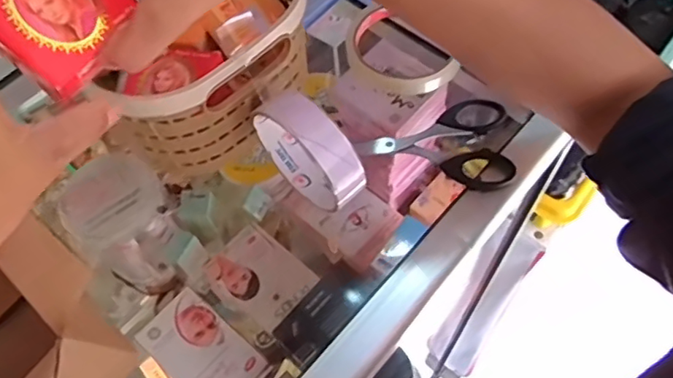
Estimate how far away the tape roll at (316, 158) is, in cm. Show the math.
Opposite edges: (267, 100), (350, 200)
True size ≈ 8.2 cm
Size in the image = √((350 − 267)² + (200 − 100)²) = 130 px
Focal length ≈ 570 px
Depth = focal length × true size ÷ size in the image = 570 × 8.2 ÷ 130 = 36.0 cm
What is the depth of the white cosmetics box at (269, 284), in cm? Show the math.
Opposite edges: (224, 248), (293, 308)
True size ≈ 9.3 cm
Size in the image = √((293 − 224)² + (308 − 248)²) = 91 px
Depth = focal length × true size ÷ size in the image = 570 × 9.3 ÷ 91 = 58.3 cm
